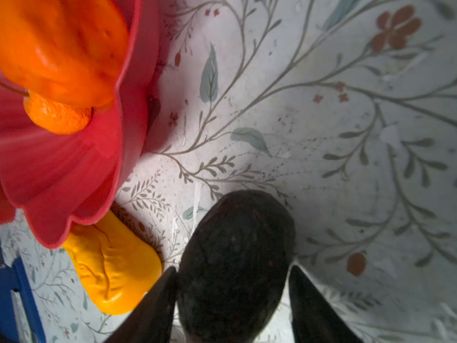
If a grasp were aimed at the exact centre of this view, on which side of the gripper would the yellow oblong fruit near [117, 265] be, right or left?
Left.
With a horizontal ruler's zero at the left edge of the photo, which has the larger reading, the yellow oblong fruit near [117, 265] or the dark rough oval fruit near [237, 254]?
The dark rough oval fruit.
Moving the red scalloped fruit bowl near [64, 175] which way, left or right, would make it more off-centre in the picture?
Left.
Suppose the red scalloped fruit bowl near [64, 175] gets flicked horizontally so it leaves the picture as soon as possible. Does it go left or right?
Left.
